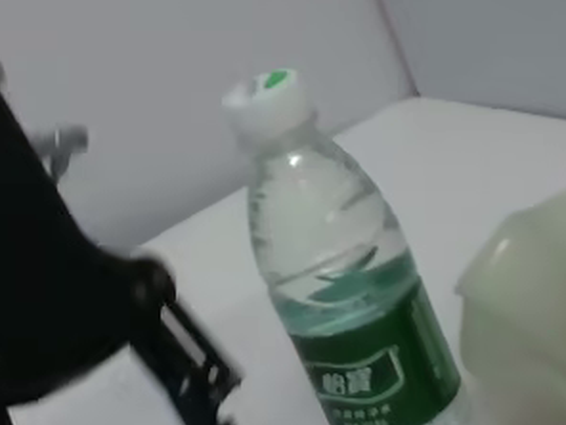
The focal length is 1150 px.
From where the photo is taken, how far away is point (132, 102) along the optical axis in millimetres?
884

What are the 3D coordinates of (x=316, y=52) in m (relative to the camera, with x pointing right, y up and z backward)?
(0.026, 0.126, -0.915)

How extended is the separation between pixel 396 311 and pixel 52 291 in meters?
0.16

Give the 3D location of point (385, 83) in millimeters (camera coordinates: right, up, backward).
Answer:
(82, 104, -937)

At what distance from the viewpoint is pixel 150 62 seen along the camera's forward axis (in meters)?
0.88

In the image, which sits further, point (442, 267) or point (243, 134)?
point (442, 267)

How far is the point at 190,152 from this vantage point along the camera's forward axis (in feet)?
2.98

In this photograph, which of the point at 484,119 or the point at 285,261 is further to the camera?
the point at 484,119

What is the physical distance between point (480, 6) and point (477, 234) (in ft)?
0.65

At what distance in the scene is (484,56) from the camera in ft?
2.69

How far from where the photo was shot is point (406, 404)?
0.46 metres

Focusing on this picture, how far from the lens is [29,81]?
85.6cm

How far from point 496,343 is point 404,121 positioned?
0.44m

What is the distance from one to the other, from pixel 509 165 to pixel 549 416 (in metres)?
0.28

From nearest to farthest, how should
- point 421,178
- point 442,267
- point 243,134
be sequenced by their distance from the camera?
point 243,134 → point 442,267 → point 421,178

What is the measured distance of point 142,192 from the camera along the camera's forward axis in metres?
0.91

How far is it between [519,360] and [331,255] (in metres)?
0.09

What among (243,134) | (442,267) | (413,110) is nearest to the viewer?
(243,134)

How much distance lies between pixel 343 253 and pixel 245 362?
21.0cm

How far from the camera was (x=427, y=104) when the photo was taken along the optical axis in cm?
91.1

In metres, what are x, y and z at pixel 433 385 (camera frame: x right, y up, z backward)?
(0.060, -0.070, -0.463)

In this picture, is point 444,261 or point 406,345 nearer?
point 406,345

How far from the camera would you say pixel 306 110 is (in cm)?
43.6
